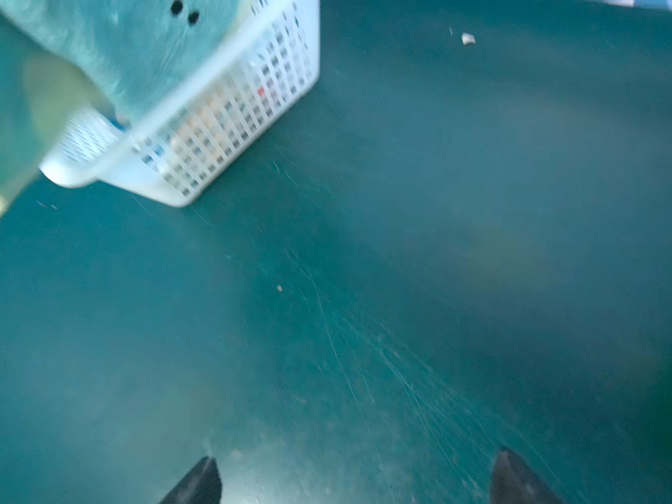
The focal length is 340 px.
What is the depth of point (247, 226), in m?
0.309
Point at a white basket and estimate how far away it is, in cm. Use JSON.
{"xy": [169, 156], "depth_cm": 26.3}
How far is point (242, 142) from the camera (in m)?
0.310
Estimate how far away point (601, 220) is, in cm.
23.8
